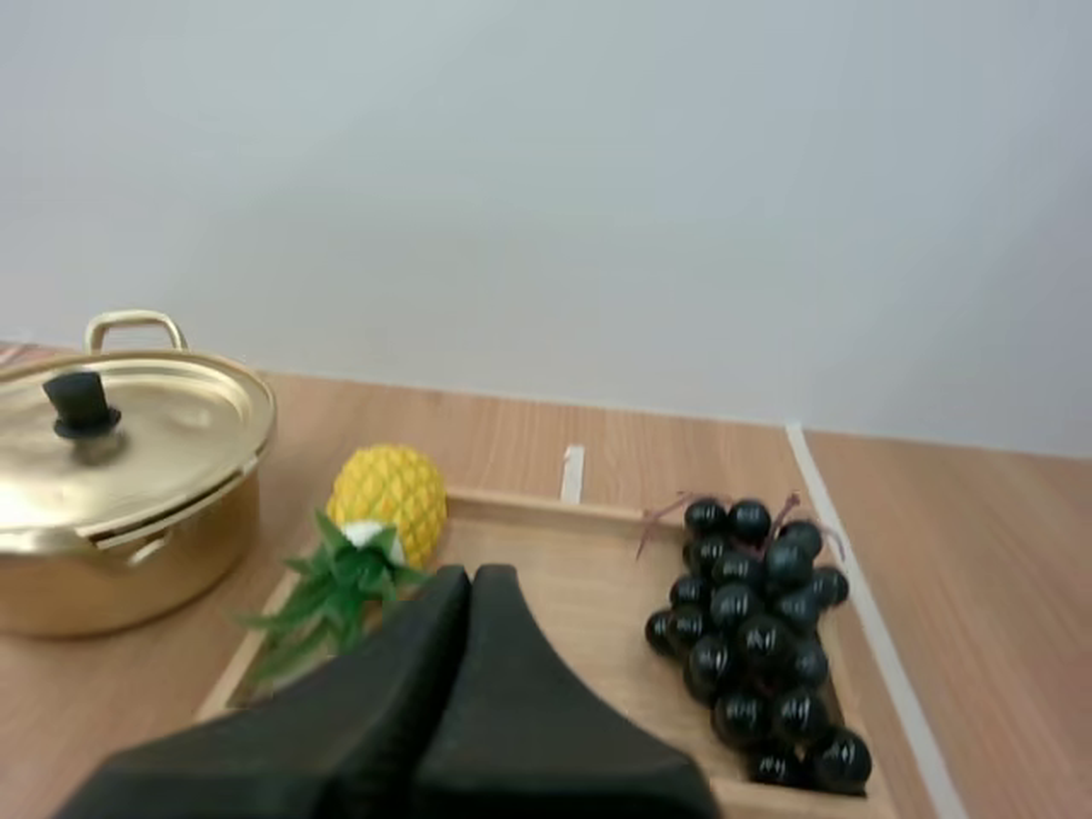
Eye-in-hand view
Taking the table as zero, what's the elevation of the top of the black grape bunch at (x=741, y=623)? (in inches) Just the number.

3

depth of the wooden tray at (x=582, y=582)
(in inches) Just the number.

14

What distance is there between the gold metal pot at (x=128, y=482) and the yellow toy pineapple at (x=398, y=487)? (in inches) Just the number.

5

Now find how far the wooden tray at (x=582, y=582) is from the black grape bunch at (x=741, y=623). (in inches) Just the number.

4

